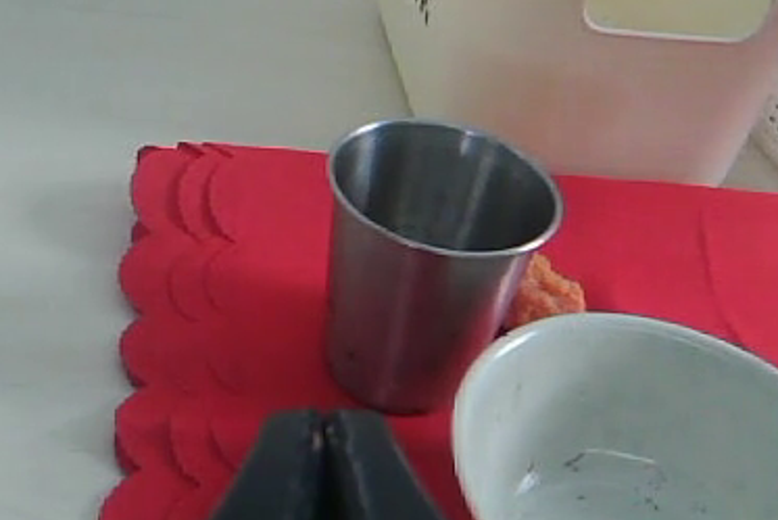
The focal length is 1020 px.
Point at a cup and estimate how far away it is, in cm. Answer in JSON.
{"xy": [443, 211], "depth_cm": 35.8}
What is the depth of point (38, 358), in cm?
35.3
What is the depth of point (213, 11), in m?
0.592
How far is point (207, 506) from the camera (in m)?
0.303
